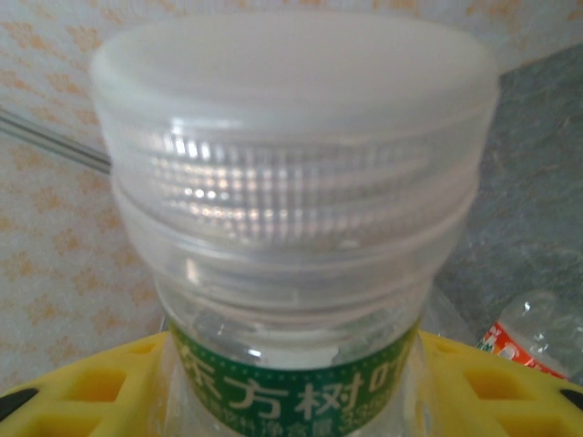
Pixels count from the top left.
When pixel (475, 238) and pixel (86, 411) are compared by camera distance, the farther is pixel (475, 238).
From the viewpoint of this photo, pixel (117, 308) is 31in away.
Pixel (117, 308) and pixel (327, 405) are 34in apart.
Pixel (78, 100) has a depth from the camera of 24in.
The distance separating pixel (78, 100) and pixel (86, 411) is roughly 27in.
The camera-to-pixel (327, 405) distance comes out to 2in.
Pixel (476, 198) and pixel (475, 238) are 2in apart.
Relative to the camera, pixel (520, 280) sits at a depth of 13in.
